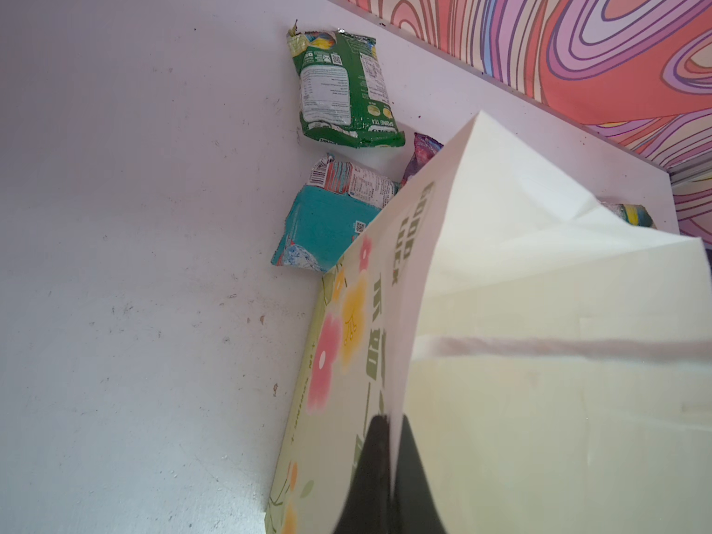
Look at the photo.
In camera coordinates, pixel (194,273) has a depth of 0.31 m.
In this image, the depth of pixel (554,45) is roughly 0.47 m.
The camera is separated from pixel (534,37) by 0.46 m.
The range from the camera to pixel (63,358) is 0.27 m.
